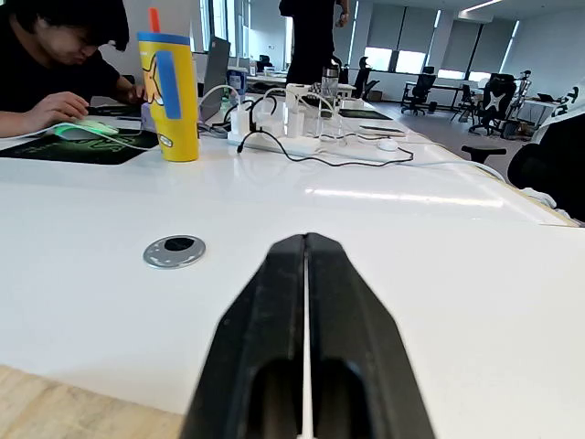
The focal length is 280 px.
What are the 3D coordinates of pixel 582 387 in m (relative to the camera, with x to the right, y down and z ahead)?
(0.204, 0.111, 0.191)

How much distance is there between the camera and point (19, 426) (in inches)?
4.93

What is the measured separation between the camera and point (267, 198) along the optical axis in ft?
1.438

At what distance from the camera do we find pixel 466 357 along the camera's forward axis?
0.209 meters

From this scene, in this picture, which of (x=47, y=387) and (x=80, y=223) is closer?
(x=47, y=387)

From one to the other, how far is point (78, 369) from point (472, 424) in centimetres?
24.8

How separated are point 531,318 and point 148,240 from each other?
388mm

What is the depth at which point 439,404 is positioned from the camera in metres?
0.177

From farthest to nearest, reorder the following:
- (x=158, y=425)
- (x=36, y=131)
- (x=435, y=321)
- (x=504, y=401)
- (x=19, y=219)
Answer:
(x=36, y=131) > (x=19, y=219) > (x=435, y=321) > (x=504, y=401) > (x=158, y=425)

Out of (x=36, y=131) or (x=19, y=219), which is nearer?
(x=19, y=219)

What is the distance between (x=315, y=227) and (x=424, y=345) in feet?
0.634

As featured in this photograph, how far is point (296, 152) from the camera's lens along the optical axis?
25.39 inches

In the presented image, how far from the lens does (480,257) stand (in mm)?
334

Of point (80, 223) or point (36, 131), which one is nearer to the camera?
point (80, 223)

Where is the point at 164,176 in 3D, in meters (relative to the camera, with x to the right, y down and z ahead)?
(-0.227, -0.094, 0.475)

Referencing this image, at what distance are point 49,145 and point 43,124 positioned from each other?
114mm

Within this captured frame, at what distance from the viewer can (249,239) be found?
0.329m

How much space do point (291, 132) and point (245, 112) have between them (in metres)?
0.120

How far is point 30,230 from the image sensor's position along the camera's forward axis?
1.011 ft

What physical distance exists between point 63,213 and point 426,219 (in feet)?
1.606

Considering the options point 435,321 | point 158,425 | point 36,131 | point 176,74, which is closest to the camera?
point 158,425

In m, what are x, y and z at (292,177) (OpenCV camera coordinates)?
(-0.007, -0.104, 0.529)

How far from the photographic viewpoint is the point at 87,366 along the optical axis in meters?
0.179
